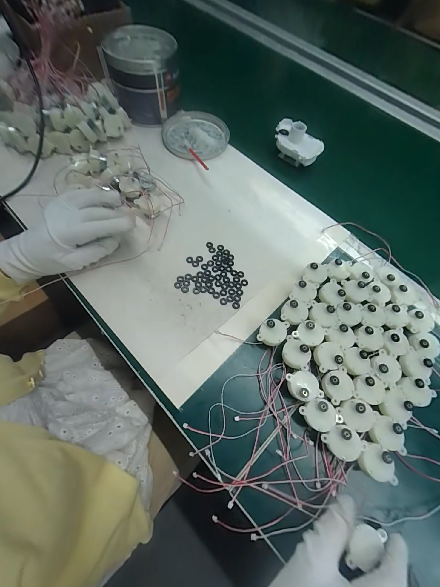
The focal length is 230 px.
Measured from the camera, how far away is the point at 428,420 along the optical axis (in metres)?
0.28

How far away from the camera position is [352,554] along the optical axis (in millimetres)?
209

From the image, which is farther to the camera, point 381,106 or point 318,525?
point 381,106

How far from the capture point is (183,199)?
39.6 cm

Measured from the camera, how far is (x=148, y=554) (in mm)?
663

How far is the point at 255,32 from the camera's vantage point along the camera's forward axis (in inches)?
27.17

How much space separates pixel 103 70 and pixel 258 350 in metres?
0.60

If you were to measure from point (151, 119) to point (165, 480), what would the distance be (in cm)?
65.4

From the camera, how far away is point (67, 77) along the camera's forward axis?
1.329 ft

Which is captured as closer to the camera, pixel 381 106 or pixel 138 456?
pixel 138 456

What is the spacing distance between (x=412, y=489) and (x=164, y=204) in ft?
1.59

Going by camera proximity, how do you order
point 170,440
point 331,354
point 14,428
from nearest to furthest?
point 14,428 → point 331,354 → point 170,440

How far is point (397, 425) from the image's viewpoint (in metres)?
0.25

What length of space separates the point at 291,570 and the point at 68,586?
0.26m

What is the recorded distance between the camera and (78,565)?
0.27 meters

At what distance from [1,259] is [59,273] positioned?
60mm

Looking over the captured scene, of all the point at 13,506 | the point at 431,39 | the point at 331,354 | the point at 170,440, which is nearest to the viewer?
the point at 13,506

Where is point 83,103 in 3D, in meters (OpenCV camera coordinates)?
(-0.230, -0.320, 0.395)

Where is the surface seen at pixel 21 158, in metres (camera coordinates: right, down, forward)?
(-0.347, -0.236, 0.409)

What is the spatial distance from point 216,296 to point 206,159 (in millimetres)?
280

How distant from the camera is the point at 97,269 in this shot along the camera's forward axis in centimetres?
32.7

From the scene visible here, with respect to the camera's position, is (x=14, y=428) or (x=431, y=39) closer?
(x=14, y=428)

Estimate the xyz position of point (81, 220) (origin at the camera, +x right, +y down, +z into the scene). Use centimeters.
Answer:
(-17.3, -9.1, 29.3)
